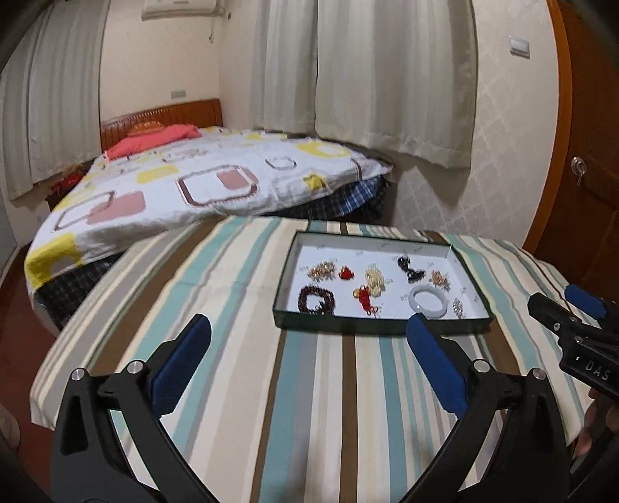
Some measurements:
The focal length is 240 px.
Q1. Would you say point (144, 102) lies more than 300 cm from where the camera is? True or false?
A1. false

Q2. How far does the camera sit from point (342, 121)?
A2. 108.4 cm

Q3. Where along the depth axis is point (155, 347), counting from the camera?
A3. 25.9 cm

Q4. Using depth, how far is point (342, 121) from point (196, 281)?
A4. 106.8 cm

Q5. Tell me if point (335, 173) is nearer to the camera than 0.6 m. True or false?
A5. false

